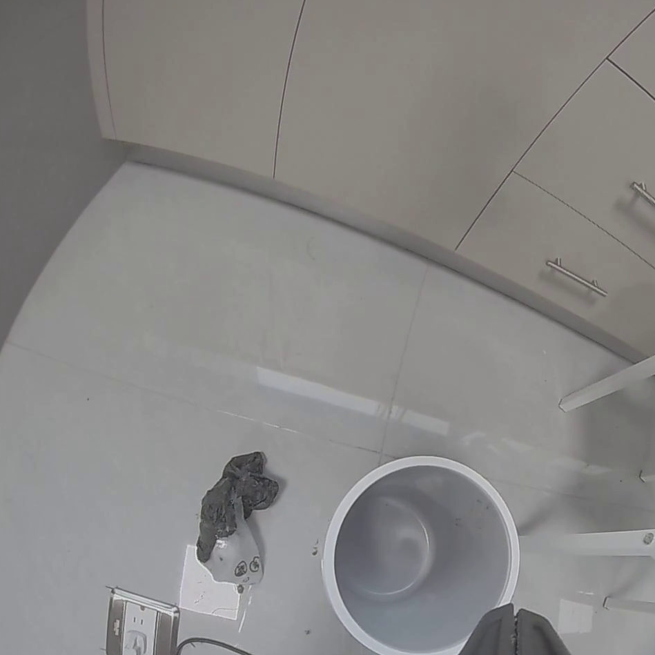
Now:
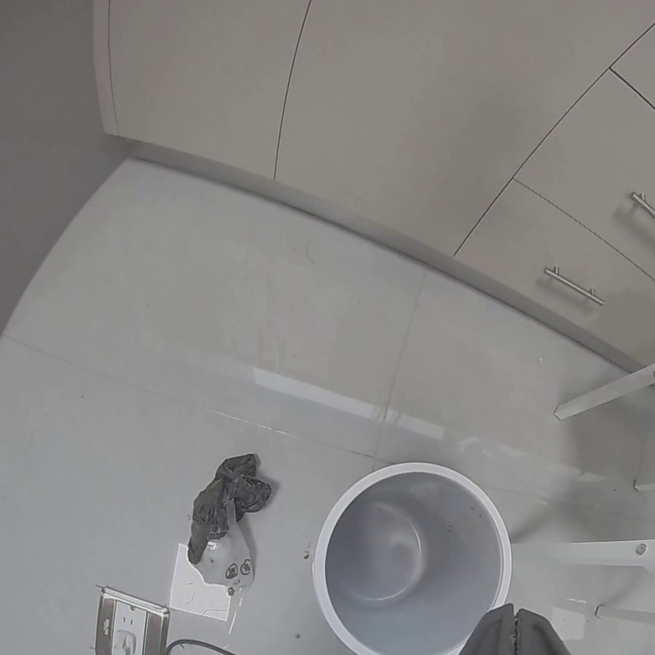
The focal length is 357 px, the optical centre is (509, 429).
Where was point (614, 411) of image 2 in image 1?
[619, 402]
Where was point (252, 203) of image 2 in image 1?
[252, 202]
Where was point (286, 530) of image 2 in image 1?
[294, 526]
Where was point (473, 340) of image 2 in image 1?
[477, 334]
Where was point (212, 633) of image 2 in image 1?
[222, 631]
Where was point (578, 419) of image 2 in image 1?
[583, 411]
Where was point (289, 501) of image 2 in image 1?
[296, 498]
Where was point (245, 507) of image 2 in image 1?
[253, 505]
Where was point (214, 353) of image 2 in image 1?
[219, 353]
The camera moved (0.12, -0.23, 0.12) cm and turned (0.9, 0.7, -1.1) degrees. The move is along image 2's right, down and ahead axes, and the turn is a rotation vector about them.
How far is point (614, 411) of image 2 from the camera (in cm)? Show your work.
Same point in image 1: (619, 402)
Lens distortion: small
With the camera's turn undone = (619, 402) rotated by (-0.9, -0.7, 1.1) degrees = (615, 410)
Parallax in x = 615 - 614 = 1 px, too small to triangulate
Estimated depth: about 100.9 cm
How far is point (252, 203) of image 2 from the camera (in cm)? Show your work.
Same point in image 1: (252, 202)
Lens distortion: too large to triangulate
Estimated depth: about 55.9 cm
